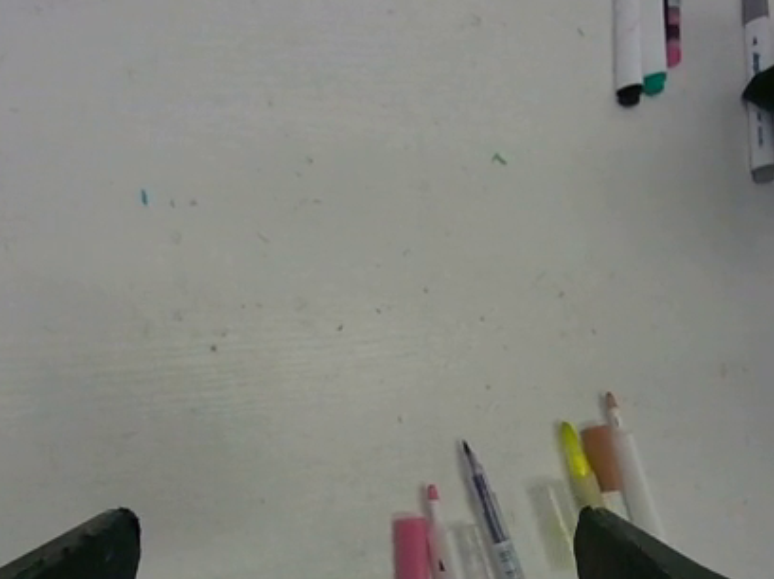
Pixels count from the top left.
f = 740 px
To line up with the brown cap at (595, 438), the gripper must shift right.
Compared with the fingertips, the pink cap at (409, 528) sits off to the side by 1.0cm to the right.
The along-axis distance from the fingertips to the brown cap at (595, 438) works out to 13.0cm.
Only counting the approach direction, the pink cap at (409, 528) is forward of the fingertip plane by 8.3cm.
